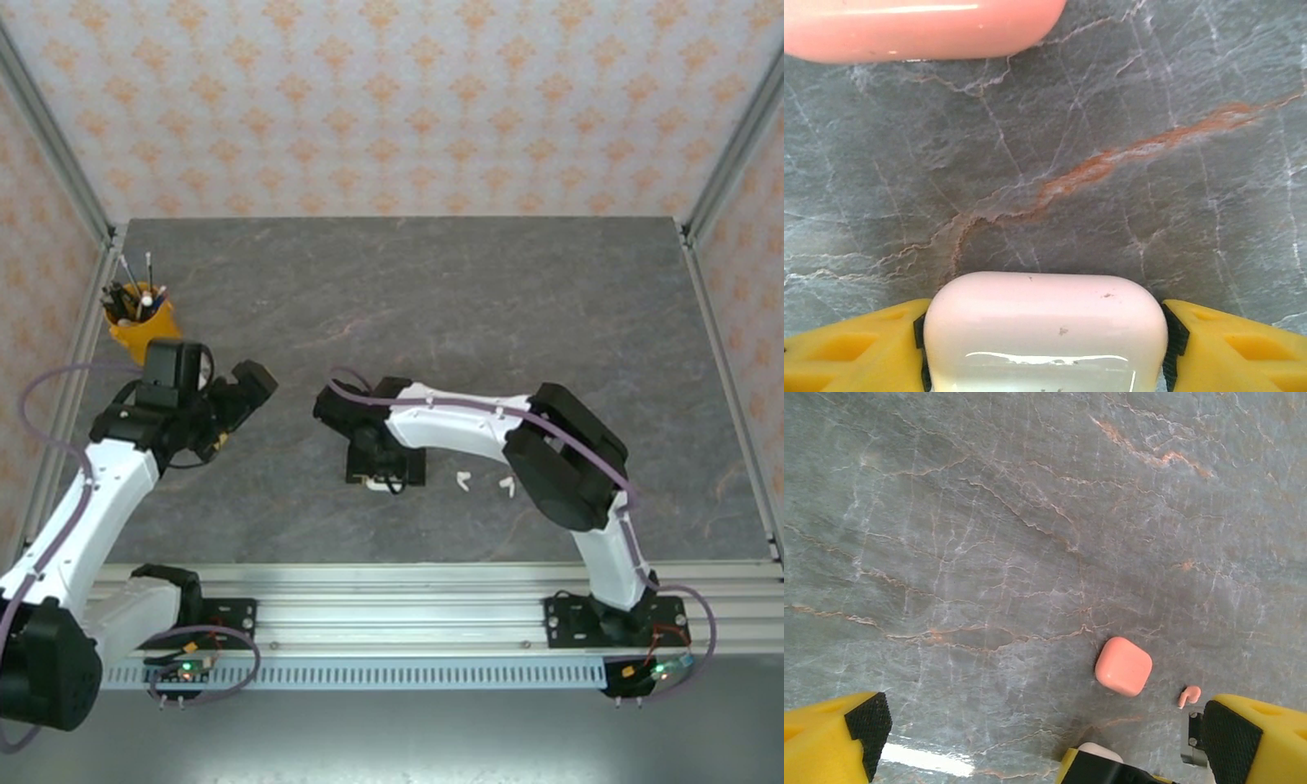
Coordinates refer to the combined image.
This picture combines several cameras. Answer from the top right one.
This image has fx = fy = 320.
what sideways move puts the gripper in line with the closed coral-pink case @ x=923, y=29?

Left by 21mm

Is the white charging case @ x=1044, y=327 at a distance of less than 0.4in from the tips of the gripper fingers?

No

